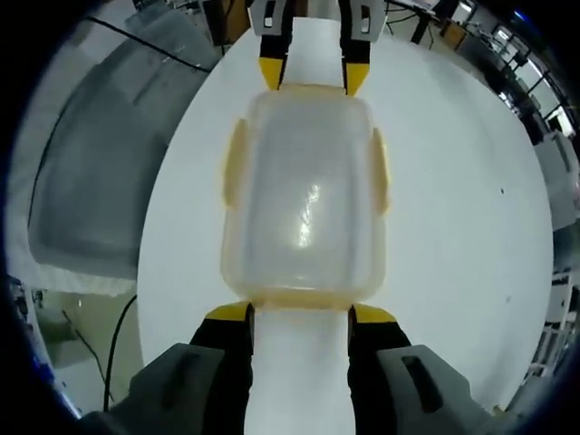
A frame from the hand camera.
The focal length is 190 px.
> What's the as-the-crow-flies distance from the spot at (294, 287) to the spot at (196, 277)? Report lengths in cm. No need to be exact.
11 centimeters.
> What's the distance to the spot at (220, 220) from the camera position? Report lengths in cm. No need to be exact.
19 centimeters.
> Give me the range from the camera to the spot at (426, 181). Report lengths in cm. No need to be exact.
21 centimeters.
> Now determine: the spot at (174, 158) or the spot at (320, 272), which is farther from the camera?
The spot at (174, 158).
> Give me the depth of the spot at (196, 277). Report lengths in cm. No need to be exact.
18 centimeters.
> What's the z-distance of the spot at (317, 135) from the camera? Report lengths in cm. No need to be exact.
21 centimeters.
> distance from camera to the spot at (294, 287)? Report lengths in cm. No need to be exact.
17 centimeters.
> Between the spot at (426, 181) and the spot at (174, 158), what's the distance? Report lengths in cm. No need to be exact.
34 centimeters.
